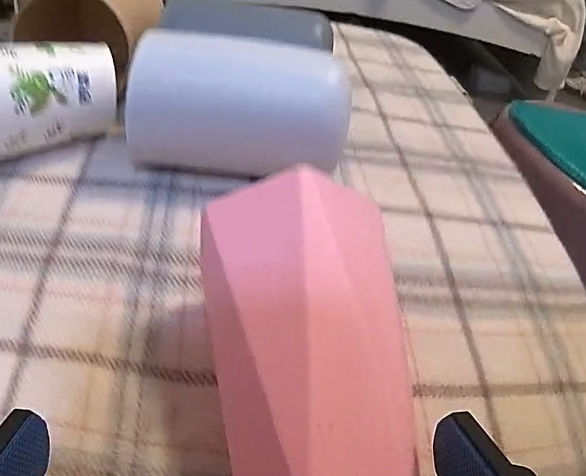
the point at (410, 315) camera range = 20.0cm
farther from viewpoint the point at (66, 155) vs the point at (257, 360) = the point at (66, 155)
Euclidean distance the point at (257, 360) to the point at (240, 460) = 2.7cm
